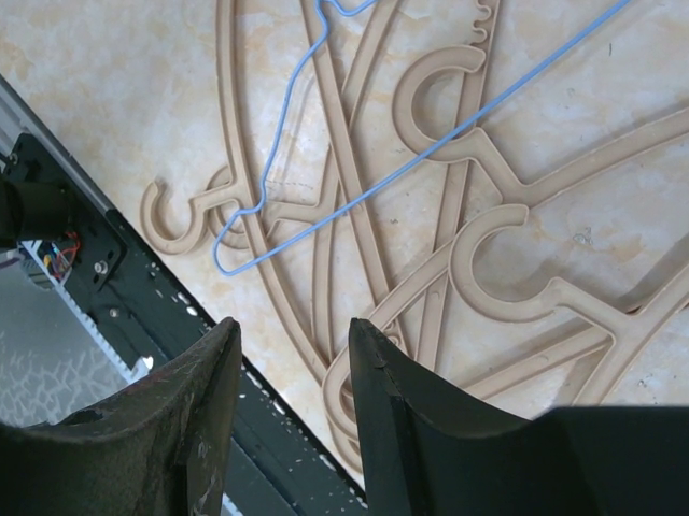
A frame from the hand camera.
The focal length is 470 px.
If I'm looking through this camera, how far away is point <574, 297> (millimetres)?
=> 304
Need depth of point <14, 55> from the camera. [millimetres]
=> 501
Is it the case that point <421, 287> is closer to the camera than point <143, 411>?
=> No
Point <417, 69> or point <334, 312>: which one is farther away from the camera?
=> point <334, 312>
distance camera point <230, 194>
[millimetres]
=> 406
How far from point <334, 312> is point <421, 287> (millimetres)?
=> 81
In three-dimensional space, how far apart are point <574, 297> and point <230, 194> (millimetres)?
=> 278
